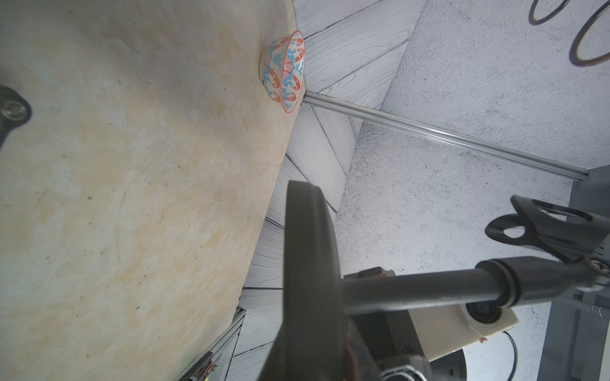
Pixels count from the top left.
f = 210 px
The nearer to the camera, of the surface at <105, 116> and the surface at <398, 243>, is the surface at <105, 116>.
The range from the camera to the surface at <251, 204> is 50.1 cm.
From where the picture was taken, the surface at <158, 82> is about 19.9 cm away.
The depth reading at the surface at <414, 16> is 42.4 cm.
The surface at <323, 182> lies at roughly 74.2 cm from the camera.
